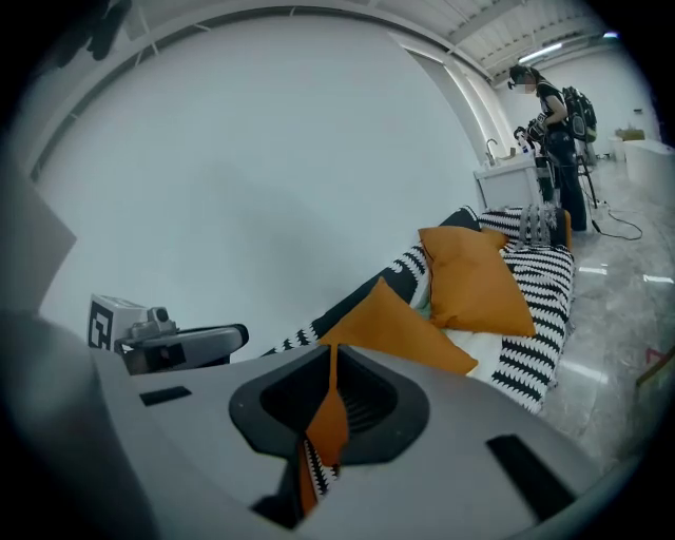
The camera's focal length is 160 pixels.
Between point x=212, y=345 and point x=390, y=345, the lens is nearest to point x=212, y=345.
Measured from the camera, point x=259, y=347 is fifty-six centimetres away.
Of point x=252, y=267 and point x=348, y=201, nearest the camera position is point x=252, y=267.
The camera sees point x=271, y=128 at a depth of fifty centimetres.
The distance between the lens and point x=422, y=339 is thirty-nine centimetres.
